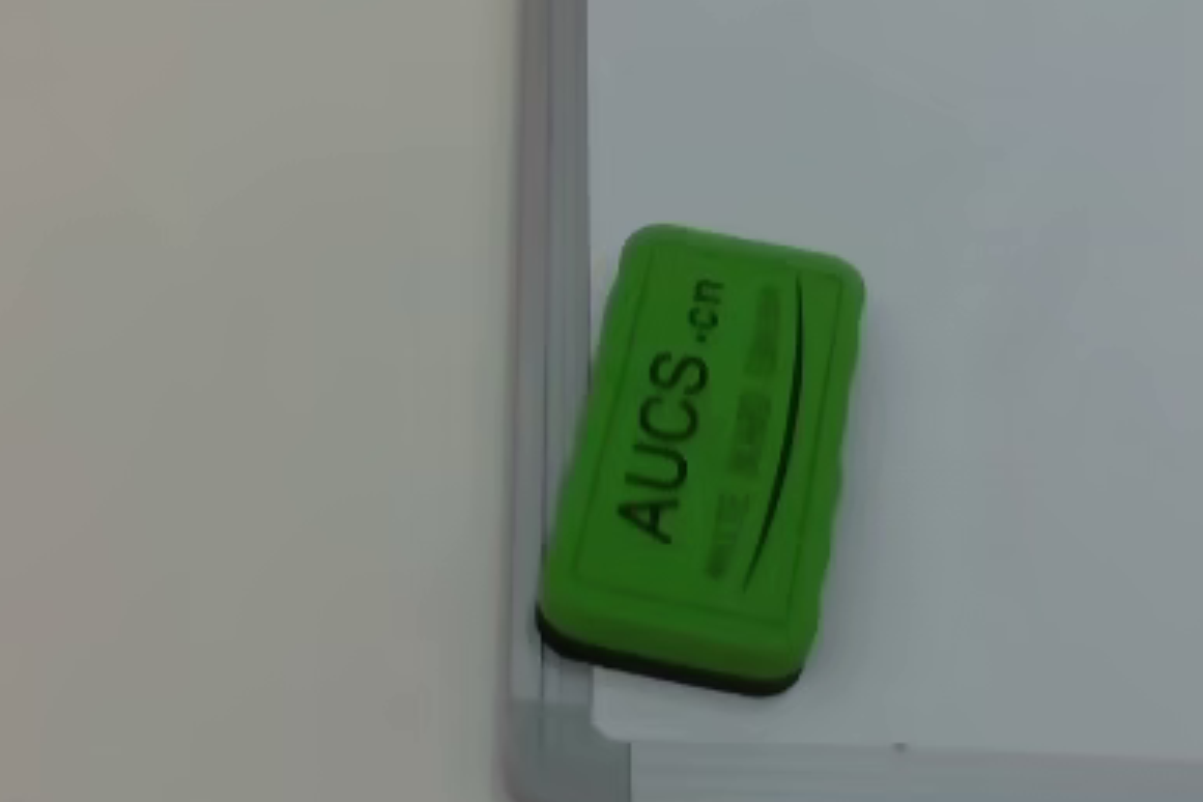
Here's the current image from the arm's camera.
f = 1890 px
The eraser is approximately 0.058 m in width.
